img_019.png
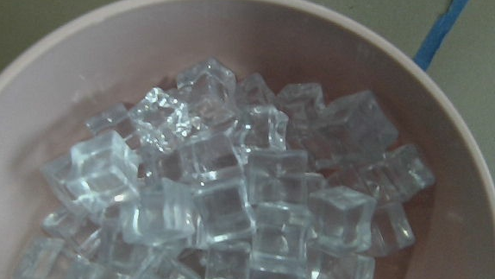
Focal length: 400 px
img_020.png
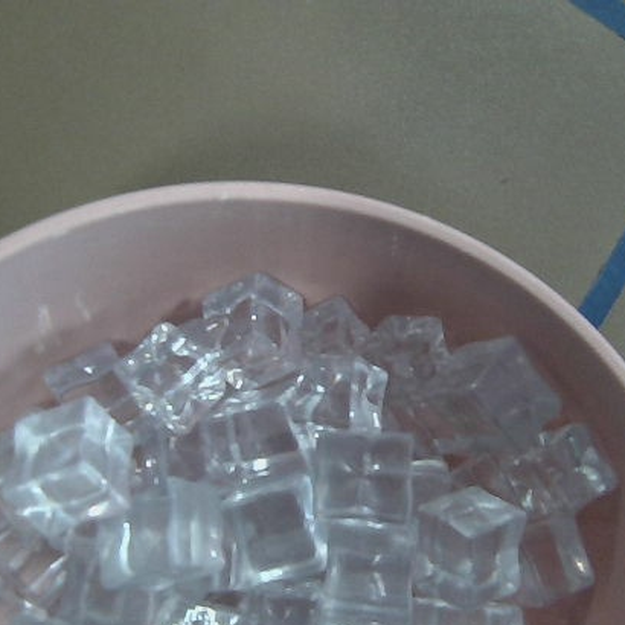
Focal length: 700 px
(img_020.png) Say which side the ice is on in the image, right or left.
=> right
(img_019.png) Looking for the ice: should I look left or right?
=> right
